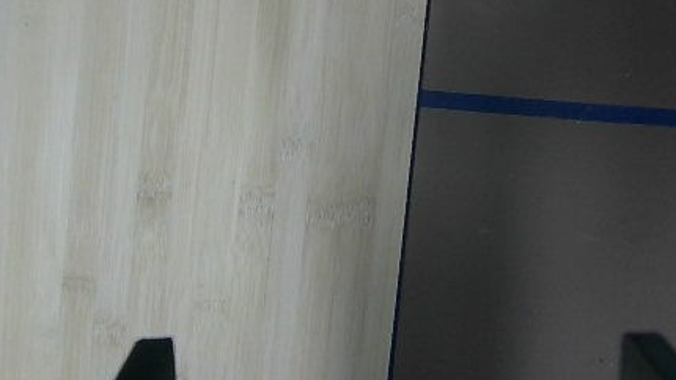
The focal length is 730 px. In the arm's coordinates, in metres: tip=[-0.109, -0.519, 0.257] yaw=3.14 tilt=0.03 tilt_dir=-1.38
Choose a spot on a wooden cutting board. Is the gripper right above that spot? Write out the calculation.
Wooden cutting board: pixel (205, 187)
Going straight down, the gripper lands at: (359, 163)
Gap right in the image: about -0.086 m
Gap up in the image: about -0.013 m
Image right, in the arm's axes = (cos(yaw), sin(yaw)) = (cos(3.14), sin(3.14)) = (-1.000, 0.002)
Image up, in the arm's axes = (-sin(yaw), cos(yaw)) = (-0.002, -1.000)
Move = gap right * image right + gap up * image up = -0.086 * (-1.000, 0.002) + (-0.013) * (-0.002, -1.000) = (0.086, 0.013) m
New position = tip + move = (-0.109, -0.519) + (0.086, 0.013) = (-0.023, -0.506) m
Distance to move = sqrt(0.086^2 + 0.013^2) = 0.087 m
Lined up (within 0.02 m)? 0.087 >= 0.02, so no
